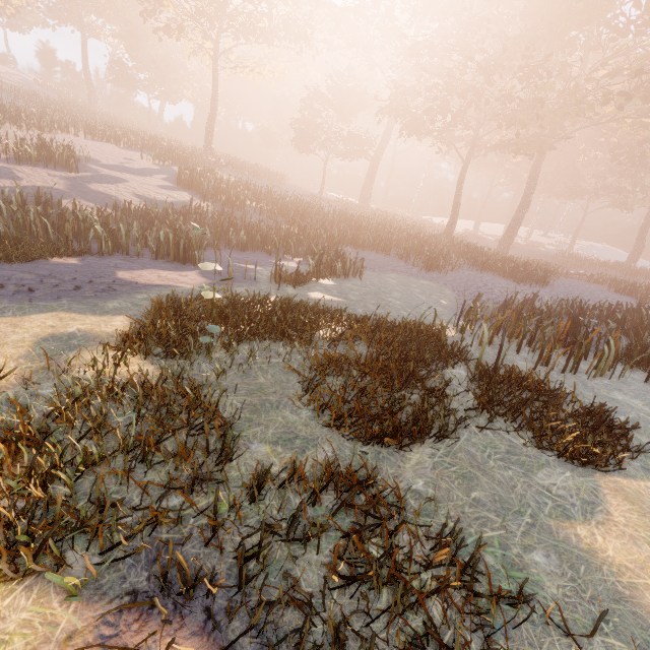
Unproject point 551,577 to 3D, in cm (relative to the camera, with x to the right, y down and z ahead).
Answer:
(210, 234, 301)

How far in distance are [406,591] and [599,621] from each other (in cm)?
143

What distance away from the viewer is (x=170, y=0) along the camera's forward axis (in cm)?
2553

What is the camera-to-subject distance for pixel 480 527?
3.40m

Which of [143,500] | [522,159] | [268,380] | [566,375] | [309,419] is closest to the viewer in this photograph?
[143,500]

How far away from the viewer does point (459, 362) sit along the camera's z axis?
24.6 ft

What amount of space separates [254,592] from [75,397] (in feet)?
11.6

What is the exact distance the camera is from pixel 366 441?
4.25 metres

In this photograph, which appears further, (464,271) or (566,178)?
(566,178)

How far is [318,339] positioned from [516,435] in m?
3.86

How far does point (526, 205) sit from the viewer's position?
35719 mm

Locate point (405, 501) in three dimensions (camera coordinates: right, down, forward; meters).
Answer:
(0.81, 1.76, 3.24)

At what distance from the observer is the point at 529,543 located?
3305 millimetres

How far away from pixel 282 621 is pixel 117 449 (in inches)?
94.8

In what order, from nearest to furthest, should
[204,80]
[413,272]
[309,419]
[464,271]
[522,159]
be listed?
[309,419], [413,272], [464,271], [522,159], [204,80]

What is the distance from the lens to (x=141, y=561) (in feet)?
8.94

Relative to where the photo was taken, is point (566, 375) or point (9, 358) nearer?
point (9, 358)

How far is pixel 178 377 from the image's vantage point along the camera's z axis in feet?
15.7

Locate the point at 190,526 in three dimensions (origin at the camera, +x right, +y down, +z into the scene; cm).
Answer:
(-126, 189, 305)

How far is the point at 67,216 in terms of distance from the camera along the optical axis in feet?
39.1

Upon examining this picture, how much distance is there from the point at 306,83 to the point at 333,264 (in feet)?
185

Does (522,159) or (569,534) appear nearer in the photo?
(569,534)

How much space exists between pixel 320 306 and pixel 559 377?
620cm
